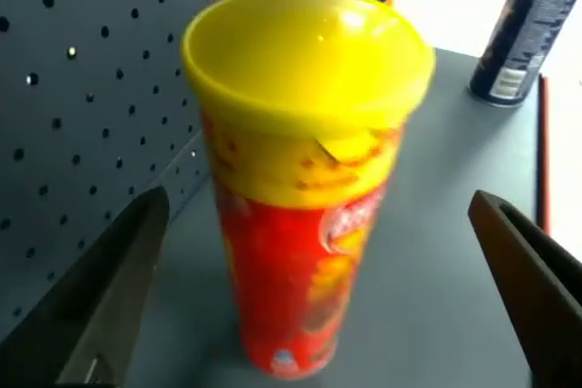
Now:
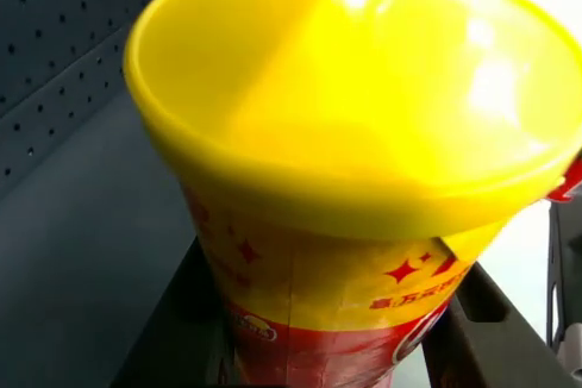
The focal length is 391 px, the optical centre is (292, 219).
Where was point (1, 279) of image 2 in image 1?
[151, 344]
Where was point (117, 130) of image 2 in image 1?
hidden
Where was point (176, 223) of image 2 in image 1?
hidden
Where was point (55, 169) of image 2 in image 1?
[184, 226]
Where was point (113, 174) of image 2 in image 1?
hidden
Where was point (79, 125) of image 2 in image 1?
[199, 179]
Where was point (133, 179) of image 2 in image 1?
hidden
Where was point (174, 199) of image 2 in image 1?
hidden
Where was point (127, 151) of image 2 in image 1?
hidden
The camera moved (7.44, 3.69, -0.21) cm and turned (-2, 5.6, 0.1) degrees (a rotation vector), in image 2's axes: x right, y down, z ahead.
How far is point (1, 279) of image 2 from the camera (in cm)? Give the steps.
Same point in image 1: (151, 344)
Lens distortion: small
Without the rotation = (151, 344) rotated by (2, -5.6, -0.1) degrees = (108, 334)
Parallax in x = 108 - 1 = 107 px
Pixels from centre = 108 - 292 = -184 px
Depth = (focal length × move right - pixels from centre × move ahead) / parallax = (391 × 7.44 - (-184) × (-0.21)) / 107 = (2909.04 - 38.64) / 107 = 2870.4 / 107 = 26.8 cm
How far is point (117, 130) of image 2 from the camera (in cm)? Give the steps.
Same point in image 1: hidden, so can't triangulate
Depth ≈ 36.0 cm
